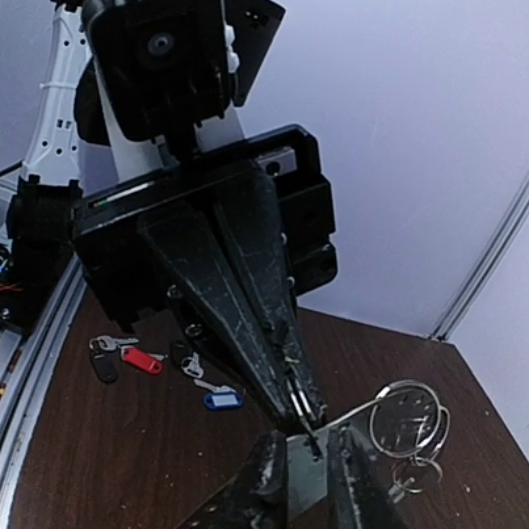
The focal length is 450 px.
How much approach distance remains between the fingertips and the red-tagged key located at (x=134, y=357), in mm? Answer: Roughly 302 mm ahead of the tips.
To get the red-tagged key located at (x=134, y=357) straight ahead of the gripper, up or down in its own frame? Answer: The gripper should go down.
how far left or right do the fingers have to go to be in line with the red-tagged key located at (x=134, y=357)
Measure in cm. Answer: Looks like 19.1 cm left.
